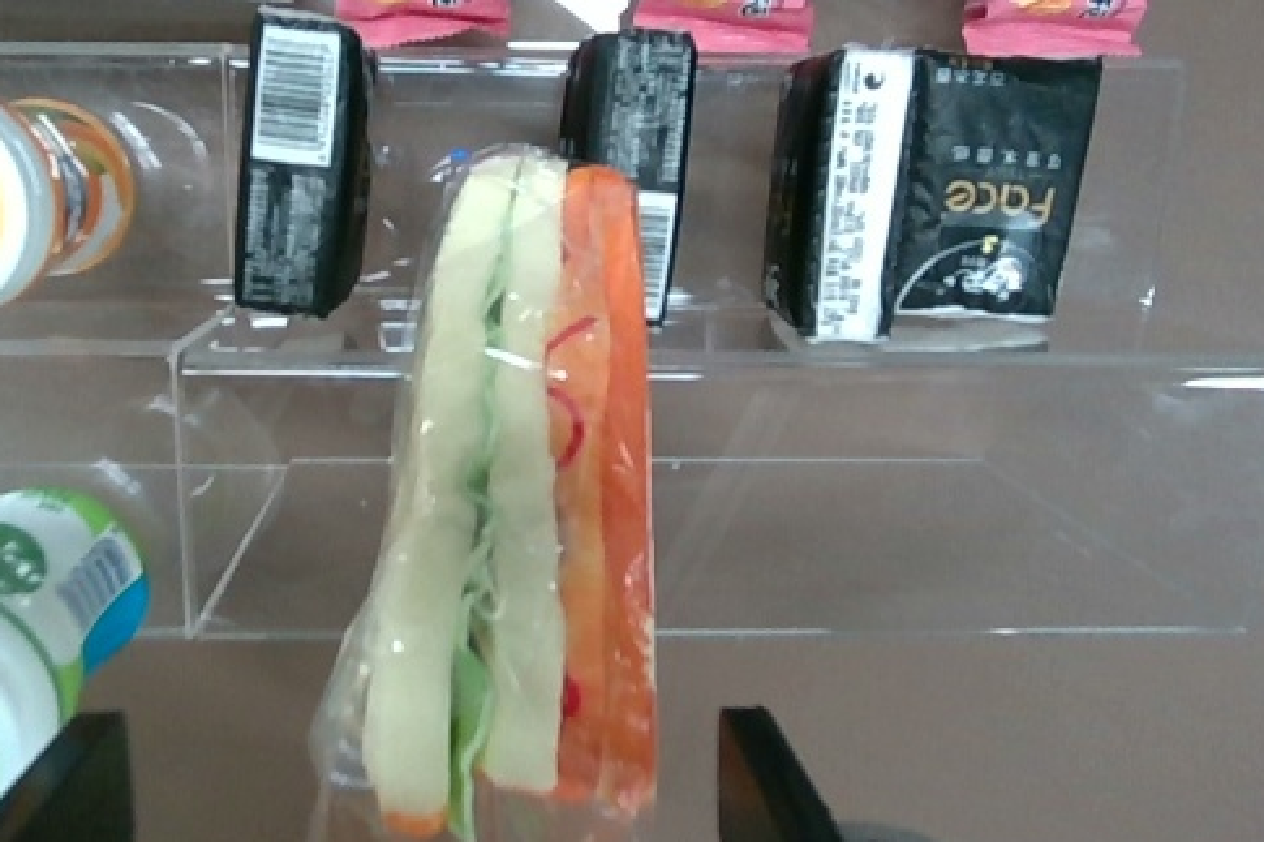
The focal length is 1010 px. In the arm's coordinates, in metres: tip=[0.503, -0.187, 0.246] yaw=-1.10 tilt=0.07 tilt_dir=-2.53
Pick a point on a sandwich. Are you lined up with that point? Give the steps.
Sandwich: at (506, 507)
Spot straight below the gripper: (437, 677)
Error right in the picture ≈ 0.012 m
Error up in the picture ≈ 0.021 m
Picture right, in the arm's axes = (cos(yaw), sin(yaw)) = (cos(-1.10), sin(-1.10)) = (0.454, -0.891)
Picture up, in the arm's axes = (-sin(yaw), cos(yaw)) = (0.891, 0.454)
Move = error right × picture right + error up × picture up = 0.012 × (0.454, -0.891) + 0.021 × (0.891, 0.454) = (0.024, -0.001) m
Target = tip + move = (0.503, -0.187) + (0.024, -0.001) = (0.527, -0.188) m
Length of the move = √(0.024² + (-0.001)²) = 0.024 m
Lined up (within 0.02 m)? 0.024 ≥ 0.02, so no
